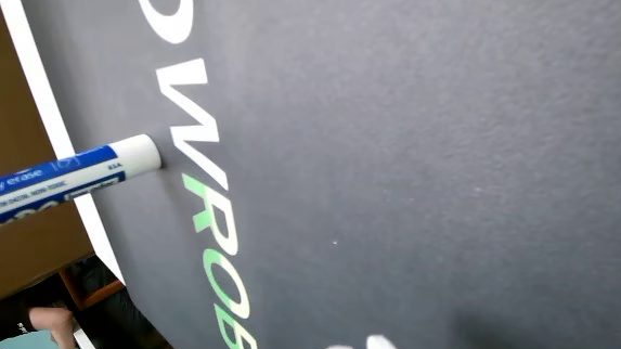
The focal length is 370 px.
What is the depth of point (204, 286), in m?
0.212
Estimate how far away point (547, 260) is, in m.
0.073
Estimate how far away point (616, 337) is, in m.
0.070
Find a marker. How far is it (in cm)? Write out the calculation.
Location: (80, 172)
Edge pixels: (68, 157), (82, 194)
Span in pixels = √((82 - 68)² + (194 - 157)²) = 40 px
Actual span ≈ 1.6 cm
Distance = focal length × actual span / span in pixels = 370 × 1.6 / 40 = 14.8 cm
